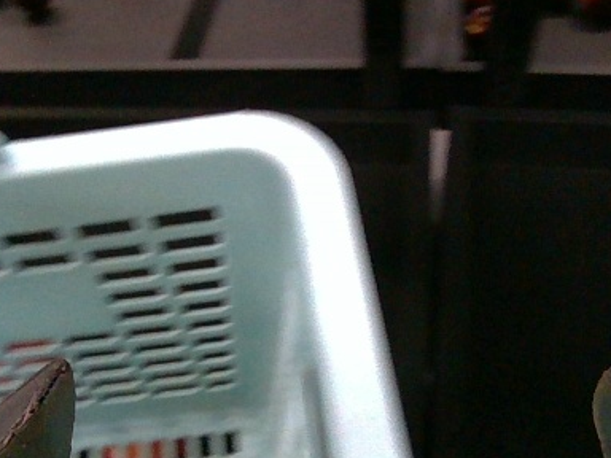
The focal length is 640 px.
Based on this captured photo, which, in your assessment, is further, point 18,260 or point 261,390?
point 261,390

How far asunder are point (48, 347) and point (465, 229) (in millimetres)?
520

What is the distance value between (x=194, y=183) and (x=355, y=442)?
10.5 cm

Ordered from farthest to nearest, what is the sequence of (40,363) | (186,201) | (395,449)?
(40,363) > (186,201) > (395,449)

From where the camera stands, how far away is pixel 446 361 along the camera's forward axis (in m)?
0.598

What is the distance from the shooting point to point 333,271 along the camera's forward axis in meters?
0.192

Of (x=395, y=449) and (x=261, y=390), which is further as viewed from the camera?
(x=261, y=390)

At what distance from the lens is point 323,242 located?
0.199 metres

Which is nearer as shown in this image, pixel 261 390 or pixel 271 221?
pixel 271 221

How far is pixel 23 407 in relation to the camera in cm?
8.2

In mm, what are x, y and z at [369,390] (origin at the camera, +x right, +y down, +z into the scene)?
(17, 43, 170)

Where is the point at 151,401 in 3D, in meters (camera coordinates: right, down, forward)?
(-0.082, 0.092, 0.333)

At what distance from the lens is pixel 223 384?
32.4 cm

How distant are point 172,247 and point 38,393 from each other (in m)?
0.167

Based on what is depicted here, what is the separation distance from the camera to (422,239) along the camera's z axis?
714 millimetres

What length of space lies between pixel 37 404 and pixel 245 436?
0.276 meters

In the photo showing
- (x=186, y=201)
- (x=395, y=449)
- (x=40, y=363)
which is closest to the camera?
(x=395, y=449)

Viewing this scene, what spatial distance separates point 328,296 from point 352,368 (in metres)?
0.023

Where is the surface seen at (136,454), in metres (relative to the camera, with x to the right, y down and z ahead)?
(-0.094, 0.125, 0.345)

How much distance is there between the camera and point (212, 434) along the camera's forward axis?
0.345 metres

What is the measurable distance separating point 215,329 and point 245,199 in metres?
0.086

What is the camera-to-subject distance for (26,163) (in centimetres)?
21.2

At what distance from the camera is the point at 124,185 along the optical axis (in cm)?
21.8
